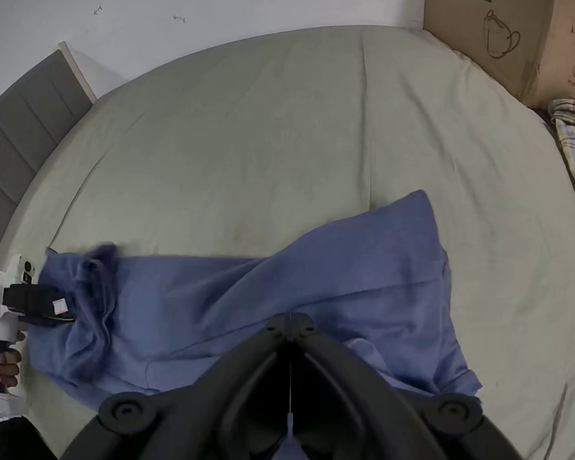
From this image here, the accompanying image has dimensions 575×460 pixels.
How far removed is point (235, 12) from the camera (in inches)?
23.27

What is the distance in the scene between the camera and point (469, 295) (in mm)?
154

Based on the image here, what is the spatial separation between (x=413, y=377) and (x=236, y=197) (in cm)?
23.2

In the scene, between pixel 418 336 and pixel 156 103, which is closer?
pixel 418 336

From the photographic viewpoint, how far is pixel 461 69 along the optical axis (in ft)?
1.171

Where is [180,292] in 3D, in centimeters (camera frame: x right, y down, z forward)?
(-10.9, 6.4, 22.0)

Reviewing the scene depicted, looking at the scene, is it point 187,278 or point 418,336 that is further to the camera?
point 187,278

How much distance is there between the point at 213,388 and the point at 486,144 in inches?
14.85

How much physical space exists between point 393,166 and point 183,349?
28.4 cm

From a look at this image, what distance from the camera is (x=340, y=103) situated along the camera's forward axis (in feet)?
1.031

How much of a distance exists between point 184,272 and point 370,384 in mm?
203

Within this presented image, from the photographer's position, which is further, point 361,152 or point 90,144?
point 90,144

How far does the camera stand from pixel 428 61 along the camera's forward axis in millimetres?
384

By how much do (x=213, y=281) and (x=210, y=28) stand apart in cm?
93.2

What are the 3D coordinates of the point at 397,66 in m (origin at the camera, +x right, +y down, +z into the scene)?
(0.227, -0.333, 0.372)

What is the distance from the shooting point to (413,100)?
11.76 inches

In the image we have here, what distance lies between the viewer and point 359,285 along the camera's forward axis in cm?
17.0

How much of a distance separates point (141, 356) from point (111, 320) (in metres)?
0.055

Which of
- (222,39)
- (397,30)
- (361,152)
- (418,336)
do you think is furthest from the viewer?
(222,39)

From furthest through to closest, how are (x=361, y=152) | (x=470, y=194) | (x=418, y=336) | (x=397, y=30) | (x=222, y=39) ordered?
(x=222, y=39)
(x=397, y=30)
(x=361, y=152)
(x=470, y=194)
(x=418, y=336)

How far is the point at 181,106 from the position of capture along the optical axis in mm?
411

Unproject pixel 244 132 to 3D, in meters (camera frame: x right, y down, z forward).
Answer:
(-0.062, -0.137, 0.310)

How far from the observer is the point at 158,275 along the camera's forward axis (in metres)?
0.218
